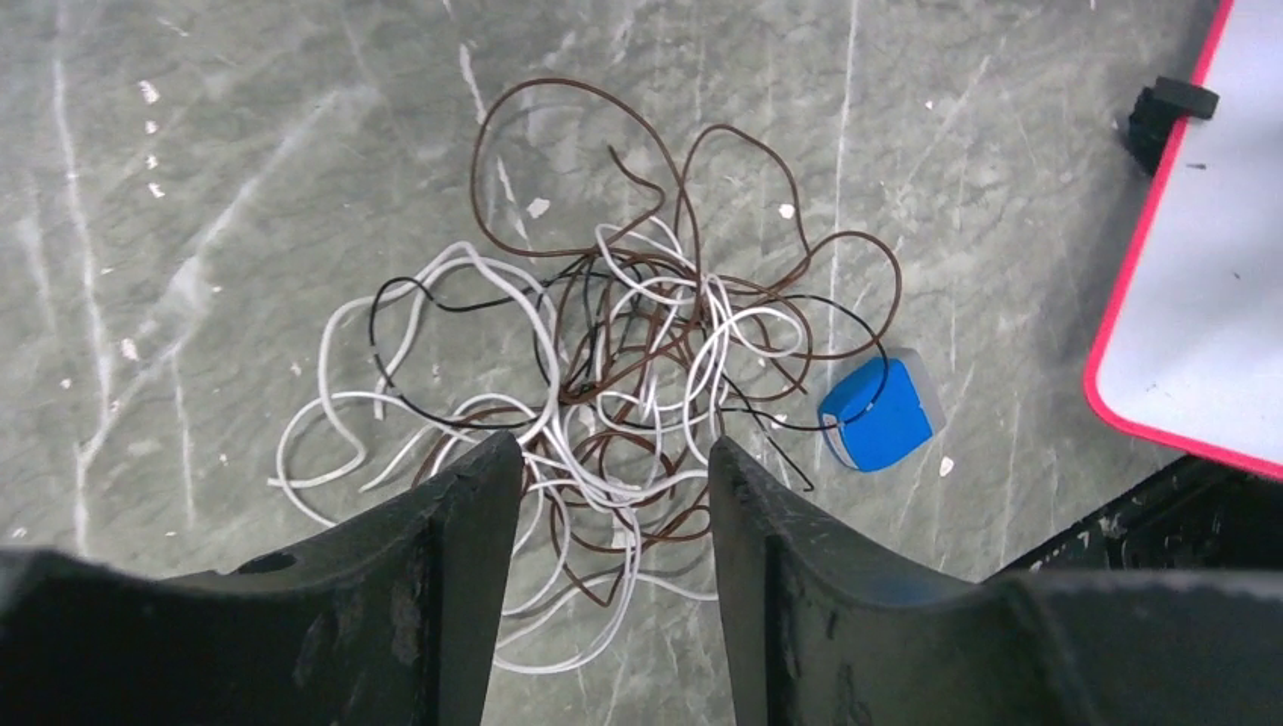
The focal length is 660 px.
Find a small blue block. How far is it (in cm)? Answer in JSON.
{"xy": [870, 442], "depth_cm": 29.4}
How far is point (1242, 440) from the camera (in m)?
0.276
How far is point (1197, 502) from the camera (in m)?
0.401
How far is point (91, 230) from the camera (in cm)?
20.3
